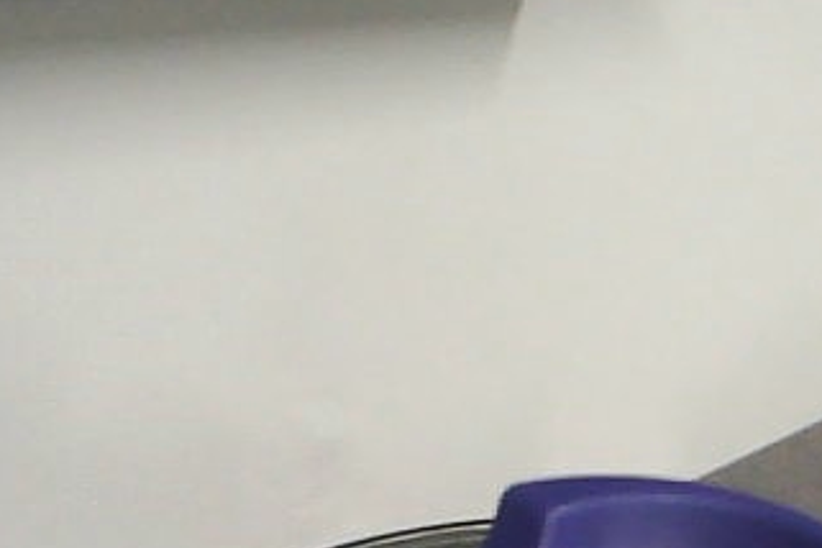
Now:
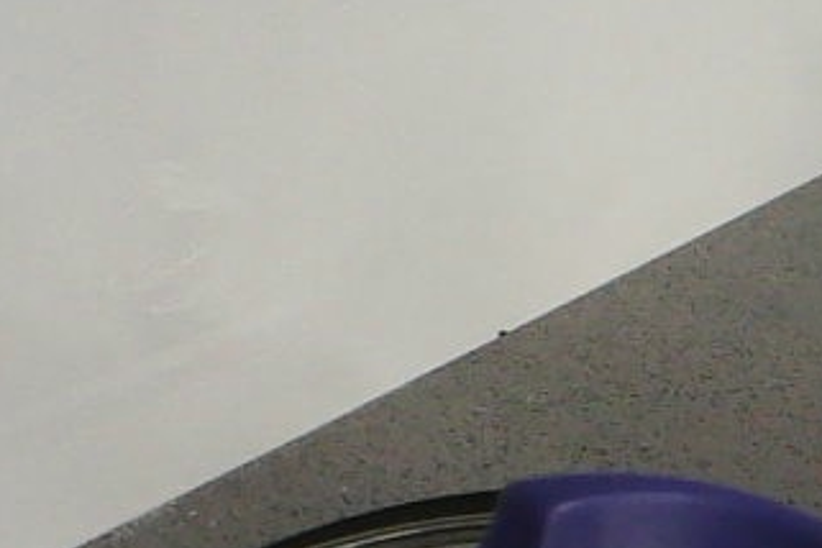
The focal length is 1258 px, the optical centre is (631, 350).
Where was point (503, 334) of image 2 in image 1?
hidden
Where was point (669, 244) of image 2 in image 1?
[717, 463]
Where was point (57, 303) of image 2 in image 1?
[228, 505]
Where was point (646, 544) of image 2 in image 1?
moved
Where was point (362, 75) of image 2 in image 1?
[467, 331]
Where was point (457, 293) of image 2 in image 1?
hidden
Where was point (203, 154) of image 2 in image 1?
[344, 393]
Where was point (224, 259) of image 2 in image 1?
[352, 473]
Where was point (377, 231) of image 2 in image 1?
[472, 451]
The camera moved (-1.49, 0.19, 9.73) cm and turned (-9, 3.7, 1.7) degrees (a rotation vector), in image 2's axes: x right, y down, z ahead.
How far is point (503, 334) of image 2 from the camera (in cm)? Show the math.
Same point in image 1: hidden, so can't triangulate
Depth by eye ≈ 50.8 cm
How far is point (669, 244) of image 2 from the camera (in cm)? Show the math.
Same point in image 1: (717, 463)
Lens distortion: small
Corrected for the turn = (717, 463) rotated by (9, -3.7, -1.7) degrees = (636, 264)
Shift in x = 636 − 669 = -33 px
Pixels from centre = 636 − 631 = 5 px
Depth = (focal length × move right − pixels from centre × move ahead) / shift = (1258 × (-1.49) − 5 × 9.73) / (-33) = (-1874.42 − 48.65) / (-33) = -1923.07 / (-33) = 58.3 cm
